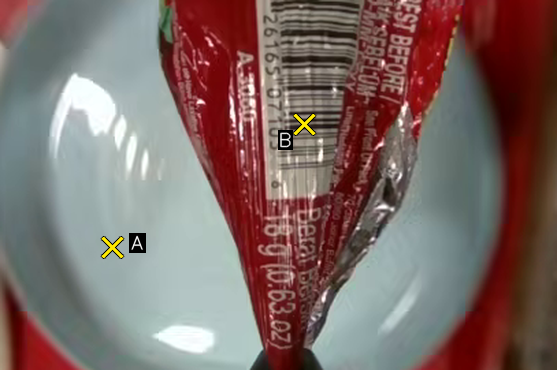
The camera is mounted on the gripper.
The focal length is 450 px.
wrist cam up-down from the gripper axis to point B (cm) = up: 5.4
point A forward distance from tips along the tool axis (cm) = 8.5
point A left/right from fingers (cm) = left: 7.1
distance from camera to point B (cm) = 6.9
